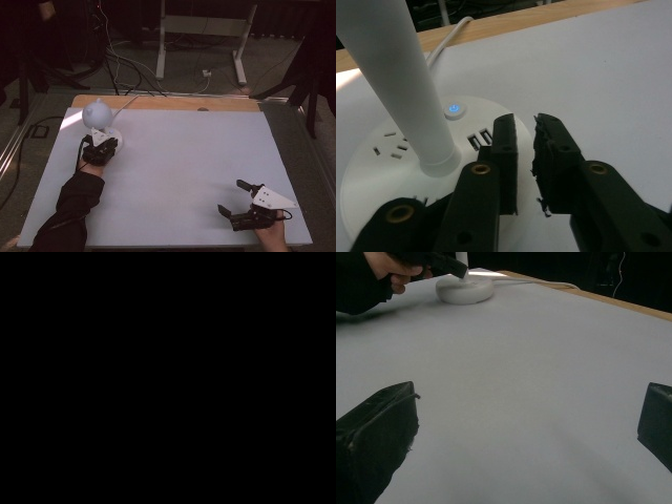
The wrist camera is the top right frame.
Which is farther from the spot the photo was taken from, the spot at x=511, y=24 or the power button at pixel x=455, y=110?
The spot at x=511, y=24.
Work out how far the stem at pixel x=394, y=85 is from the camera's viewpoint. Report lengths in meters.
About 0.083 m.
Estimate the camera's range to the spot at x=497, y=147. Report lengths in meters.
About 0.084 m.
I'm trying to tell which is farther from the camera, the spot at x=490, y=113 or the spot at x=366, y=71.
The spot at x=490, y=113.
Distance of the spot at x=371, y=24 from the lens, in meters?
About 0.067 m.
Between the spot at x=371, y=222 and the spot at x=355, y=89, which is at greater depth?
The spot at x=355, y=89.
